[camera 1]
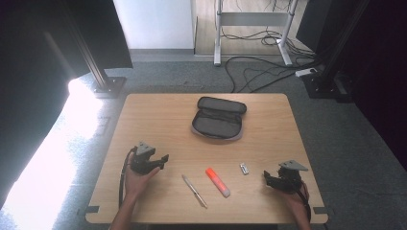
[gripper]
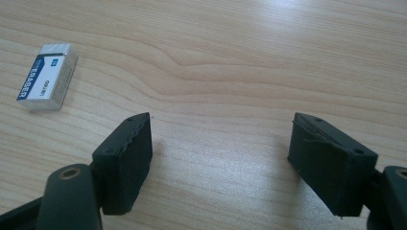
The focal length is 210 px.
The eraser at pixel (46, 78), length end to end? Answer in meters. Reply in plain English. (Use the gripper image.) Maybe 0.046 meters.
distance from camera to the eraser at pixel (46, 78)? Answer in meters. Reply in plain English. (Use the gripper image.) Maybe 0.116 meters.
